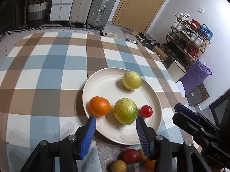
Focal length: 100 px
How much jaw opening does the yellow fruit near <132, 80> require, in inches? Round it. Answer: Approx. 2 in.
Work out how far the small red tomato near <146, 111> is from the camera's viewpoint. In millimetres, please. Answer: Approx. 225 mm.
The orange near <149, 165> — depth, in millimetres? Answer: Approx. 149 mm.
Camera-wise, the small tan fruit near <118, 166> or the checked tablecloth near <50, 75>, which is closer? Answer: The small tan fruit.
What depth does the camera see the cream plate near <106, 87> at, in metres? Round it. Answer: Approx. 0.25 m.
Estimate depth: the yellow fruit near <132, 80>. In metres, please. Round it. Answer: Approx. 0.24 m.
